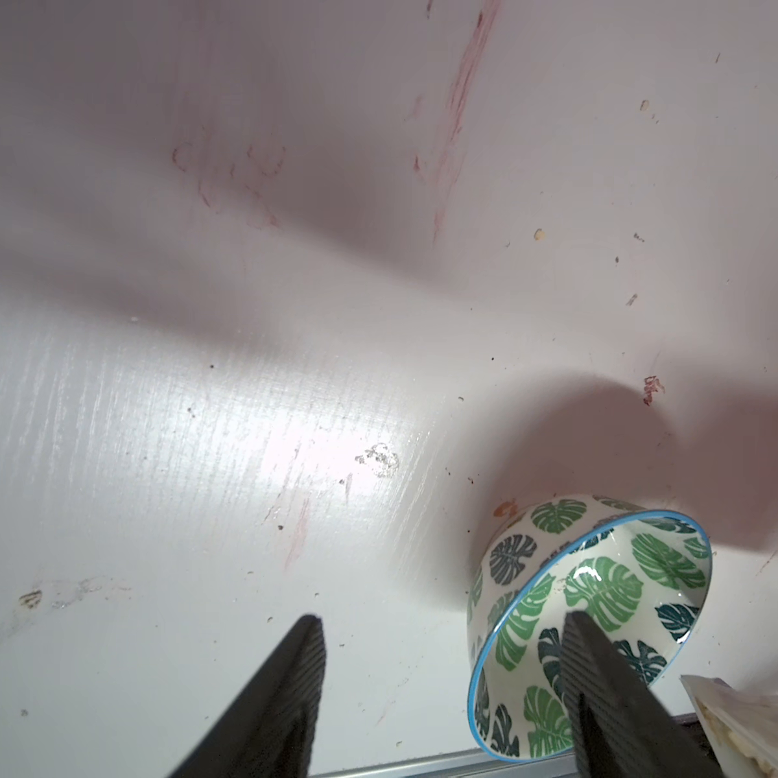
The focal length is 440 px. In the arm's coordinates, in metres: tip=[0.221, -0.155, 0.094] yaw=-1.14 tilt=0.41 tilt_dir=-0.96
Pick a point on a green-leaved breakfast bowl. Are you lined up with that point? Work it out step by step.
Green-leaved breakfast bowl: pixel (610, 557)
Where the gripper would land: (355, 445)
Error right in the image ~ 0.122 m
Error up in the image ~ -0.080 m
Image right, in the arm's axes = (cos(yaw), sin(yaw)) = (cos(-1.14), sin(-1.14)) = (0.418, -0.909)
Image up, in the arm's axes = (-sin(yaw), cos(yaw)) = (0.909, 0.418)
Move = error right * image right + error up * image up = 0.122 * (0.418, -0.909) + (-0.080) * (0.909, 0.418) = (-0.022, -0.144) m
Goal = tip + move = (0.221, -0.155) + (-0.022, -0.144) = (0.199, -0.299) m
Length of the move = sqrt((-0.022)**2 + (-0.144)**2) = 0.146 m
Lined up (within 0.02 m)? 0.146 >= 0.02, so no
